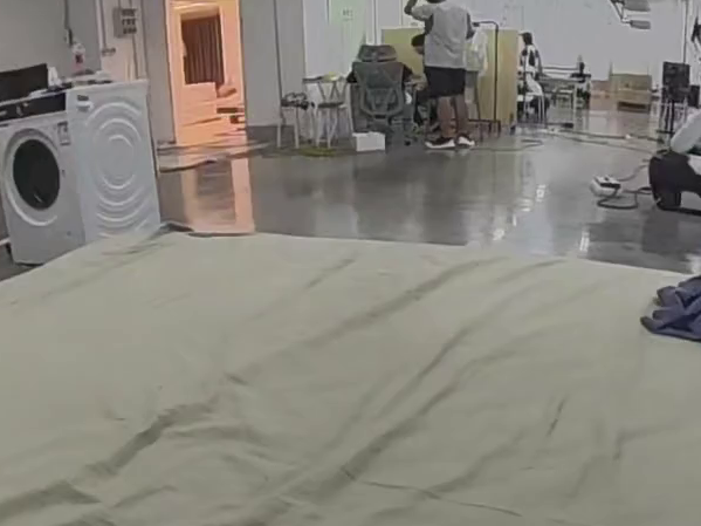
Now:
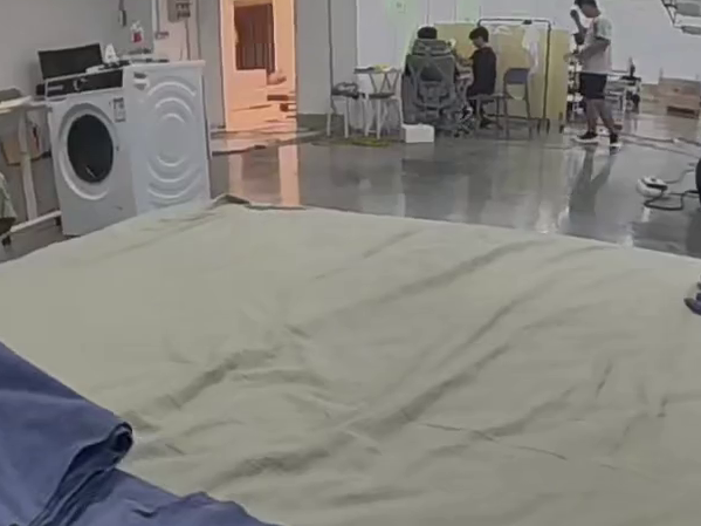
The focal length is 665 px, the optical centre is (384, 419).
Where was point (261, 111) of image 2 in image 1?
[211, 124]
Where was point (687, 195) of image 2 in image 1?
[641, 192]
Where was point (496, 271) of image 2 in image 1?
[444, 297]
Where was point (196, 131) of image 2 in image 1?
[142, 152]
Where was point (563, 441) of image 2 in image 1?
[515, 493]
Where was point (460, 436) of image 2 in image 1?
[406, 495]
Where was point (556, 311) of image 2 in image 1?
[507, 340]
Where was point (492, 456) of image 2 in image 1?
[439, 517]
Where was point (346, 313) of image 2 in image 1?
[288, 355]
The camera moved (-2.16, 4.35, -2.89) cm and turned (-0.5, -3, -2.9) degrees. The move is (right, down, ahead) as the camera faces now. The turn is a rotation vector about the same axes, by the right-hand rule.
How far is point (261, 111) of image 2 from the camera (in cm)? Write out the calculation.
Match in image 1: (211, 124)
Lens distortion: too large to triangulate
Depth by eye ≈ 756.7 cm
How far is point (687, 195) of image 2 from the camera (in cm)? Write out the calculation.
Match in image 1: (641, 192)
Lens distortion: too large to triangulate
Depth by eye ≈ 411.1 cm
